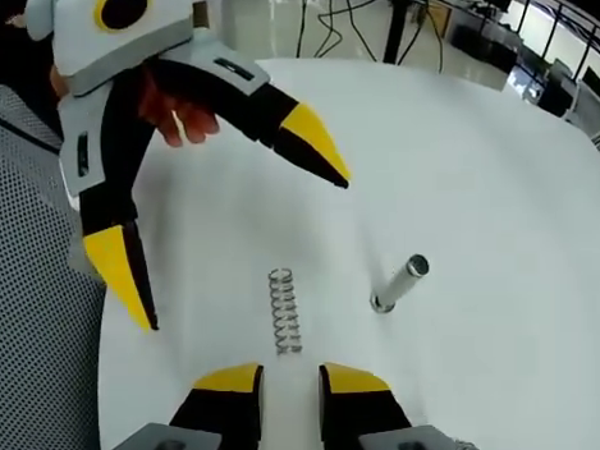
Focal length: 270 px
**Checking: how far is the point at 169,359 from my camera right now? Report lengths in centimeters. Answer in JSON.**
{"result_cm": 13.9}

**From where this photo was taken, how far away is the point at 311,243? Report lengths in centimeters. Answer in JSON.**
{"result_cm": 19.3}

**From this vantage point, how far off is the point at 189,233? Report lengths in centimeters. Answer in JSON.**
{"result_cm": 19.3}

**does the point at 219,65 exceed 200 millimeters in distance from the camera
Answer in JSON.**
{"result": false}

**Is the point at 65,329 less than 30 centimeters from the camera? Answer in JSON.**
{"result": true}

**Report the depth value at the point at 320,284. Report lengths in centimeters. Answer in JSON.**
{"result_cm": 17.6}

